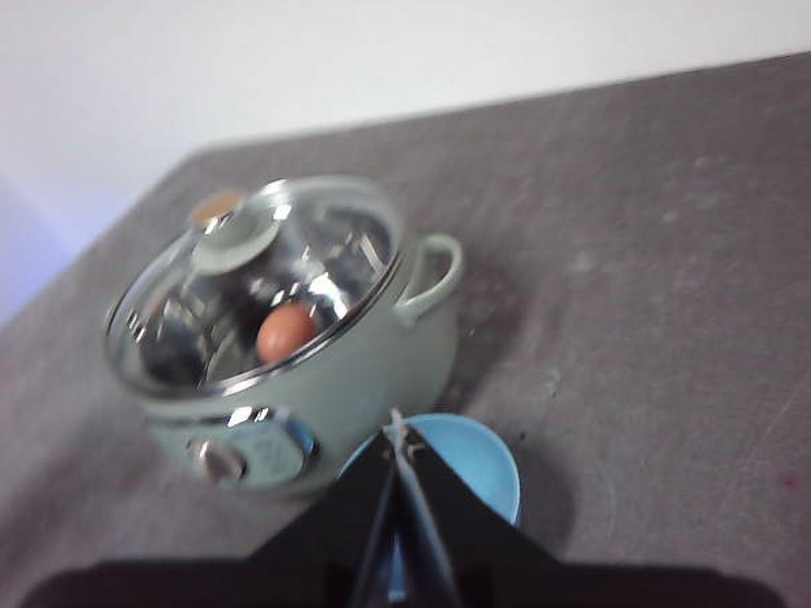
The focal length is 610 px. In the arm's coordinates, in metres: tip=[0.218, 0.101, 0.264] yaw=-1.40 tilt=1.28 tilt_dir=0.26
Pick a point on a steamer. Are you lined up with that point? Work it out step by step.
Steamer: pixel (349, 382)
Spot straight below the gripper: below the image
Gap right in the image ≈ -0.076 m
Gap up in the image ≈ 0.187 m
Image right, in the arm's axes = (cos(yaw), sin(yaw)) = (cos(-1.40), sin(-1.40)) = (0.170, -0.985)
Image up, in the arm's axes = (-sin(yaw), cos(yaw)) = (0.985, 0.170)
Move = gap right * image right + gap up * image up = -0.076 * (0.170, -0.985) + 0.187 * (0.985, 0.170) = (0.171, 0.107) m
New position = tip + move = (0.218, 0.101) + (0.171, 0.107) = (0.389, 0.208) m
Length of the move = sqrt(0.171^2 + 0.107^2) = 0.202 m
Lined up (within 0.02 m)? 0.202 >= 0.02, so no
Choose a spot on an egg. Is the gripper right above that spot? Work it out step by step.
Egg: pixel (289, 331)
Spot straight below the gripper: below the image
Gap right in the image ≈ -0.137 m
Gap up in the image ≈ 0.276 m
Image right, in the arm's axes = (cos(yaw), sin(yaw)) = (cos(-1.40), sin(-1.40)) = (0.170, -0.985)
Image up, in the arm's axes = (-sin(yaw), cos(yaw)) = (0.985, 0.170)
Move = gap right * image right + gap up * image up = -0.137 * (0.170, -0.985) + 0.276 * (0.985, 0.170) = (0.249, 0.182) m
New position = tip + move = (0.218, 0.101) + (0.249, 0.182) = (0.467, 0.283) m
Length of the move = sqrt(0.249^2 + 0.182^2) = 0.308 m
Lined up (within 0.02 m)? 0.308 >= 0.02, so no
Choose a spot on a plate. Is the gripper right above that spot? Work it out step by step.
Plate: pixel (476, 464)
Spot straight below the gripper: below the image
Gap right in the image ≈ -0.014 m
Gap up in the image ≈ 0.162 m
Image right, in the arm's axes = (cos(yaw), sin(yaw)) = (cos(-1.40), sin(-1.40)) = (0.170, -0.985)
Image up, in the arm's axes = (-sin(yaw), cos(yaw)) = (0.985, 0.170)
Move = gap right * image right + gap up * image up = -0.014 * (0.170, -0.985) + 0.162 * (0.985, 0.170) = (0.157, 0.041) m
New position = tip + move = (0.218, 0.101) + (0.157, 0.041) = (0.375, 0.142) m
Length of the move = sqrt(0.157^2 + 0.041^2) = 0.162 m
Lined up (within 0.02 m)? 0.162 >= 0.02, so no
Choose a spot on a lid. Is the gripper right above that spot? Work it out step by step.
Lid: pixel (259, 279)
Spot straight below the gripper: below the image
Gap right in the image ≈ -0.168 m
Gap up in the image ≈ 0.343 m
Image right, in the arm's axes = (cos(yaw), sin(yaw)) = (cos(-1.40), sin(-1.40)) = (0.170, -0.985)
Image up, in the arm's axes = (-sin(yaw), cos(yaw)) = (0.985, 0.170)
Move = gap right * image right + gap up * image up = -0.168 * (0.170, -0.985) + 0.343 * (0.985, 0.170) = (0.309, 0.224) m
New position = tip + move = (0.218, 0.101) + (0.309, 0.224) = (0.527, 0.325) m
Length of the move = sqrt(0.309^2 + 0.224^2) = 0.382 m
Lined up (within 0.02 m)? 0.382 >= 0.02, so no
